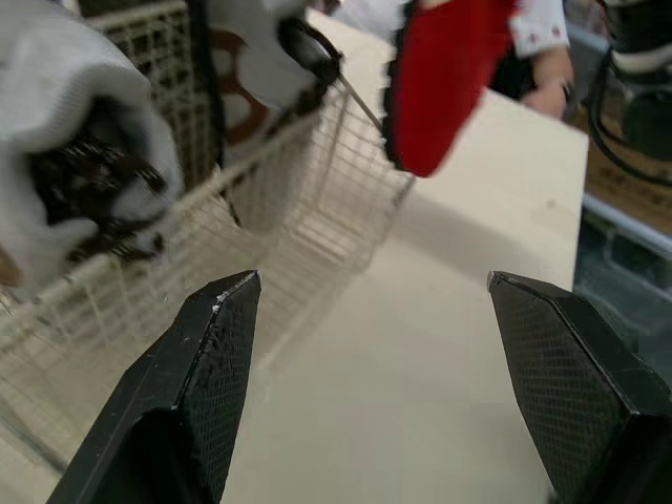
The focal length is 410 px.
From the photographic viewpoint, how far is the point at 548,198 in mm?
520

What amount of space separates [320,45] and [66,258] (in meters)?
0.157

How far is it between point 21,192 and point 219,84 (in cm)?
12.4

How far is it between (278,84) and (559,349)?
188mm

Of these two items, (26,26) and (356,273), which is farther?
(356,273)

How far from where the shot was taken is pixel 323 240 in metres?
0.378

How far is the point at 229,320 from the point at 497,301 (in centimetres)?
6.5

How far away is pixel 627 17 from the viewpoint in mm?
297

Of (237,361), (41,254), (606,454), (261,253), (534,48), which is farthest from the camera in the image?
(534,48)

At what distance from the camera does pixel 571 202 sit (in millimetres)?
529

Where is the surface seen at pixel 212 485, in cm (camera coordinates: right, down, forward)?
(-2.0, 3.9, 6.6)

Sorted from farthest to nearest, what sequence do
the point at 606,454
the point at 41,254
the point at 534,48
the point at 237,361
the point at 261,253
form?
the point at 534,48, the point at 261,253, the point at 41,254, the point at 237,361, the point at 606,454

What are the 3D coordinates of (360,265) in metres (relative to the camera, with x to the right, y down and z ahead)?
(0.020, 0.015, 0.368)

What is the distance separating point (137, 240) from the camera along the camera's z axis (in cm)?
14.9

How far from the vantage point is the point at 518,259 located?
427 millimetres

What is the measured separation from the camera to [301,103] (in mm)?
224

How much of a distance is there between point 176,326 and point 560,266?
0.454 m

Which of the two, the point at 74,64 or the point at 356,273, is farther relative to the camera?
the point at 356,273

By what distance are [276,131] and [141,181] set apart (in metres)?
0.107

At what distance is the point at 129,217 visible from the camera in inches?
5.62

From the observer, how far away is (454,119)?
0.630 feet

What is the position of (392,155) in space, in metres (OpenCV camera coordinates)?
(0.024, -0.042, 0.189)
